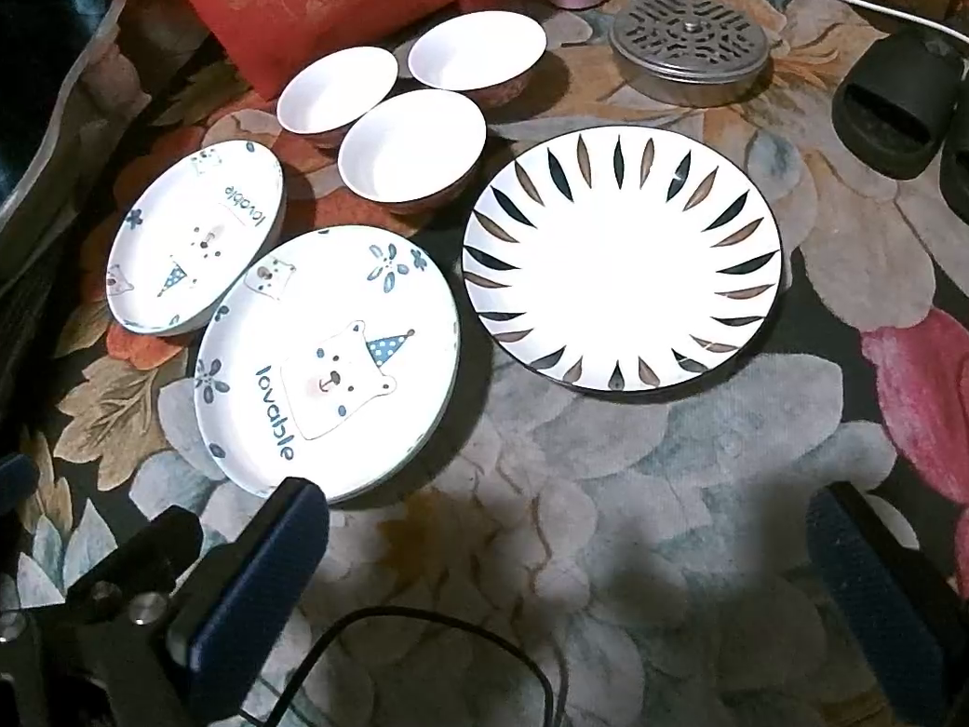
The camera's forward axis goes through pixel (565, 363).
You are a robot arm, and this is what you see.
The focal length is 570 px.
**Question:** quick one: x, y, z of the round metal lid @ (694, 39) from the camera in millimetres? axes x right, y down, z forward.
**Answer:** 115, -247, 429

